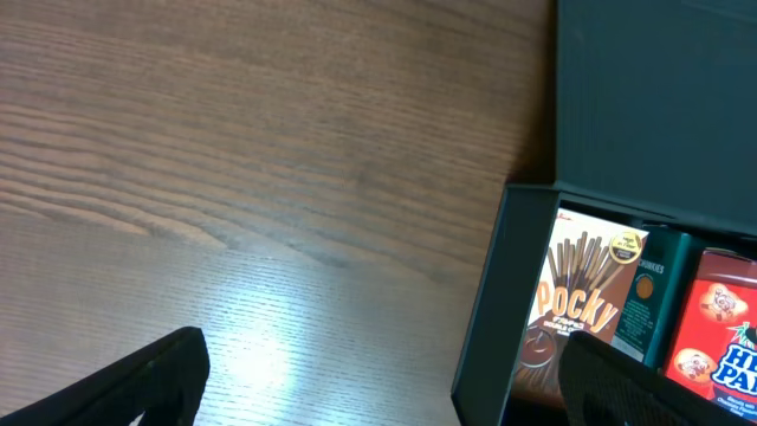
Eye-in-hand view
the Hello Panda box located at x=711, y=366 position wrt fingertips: Right by 20.3 cm, down by 11.4 cm, forward by 9.8 cm
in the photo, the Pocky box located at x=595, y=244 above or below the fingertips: Above
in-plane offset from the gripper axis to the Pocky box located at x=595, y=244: Right by 15.8 cm, down by 7.2 cm
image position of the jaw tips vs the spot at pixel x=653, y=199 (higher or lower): Lower
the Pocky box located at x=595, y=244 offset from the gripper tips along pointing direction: 17.1 cm
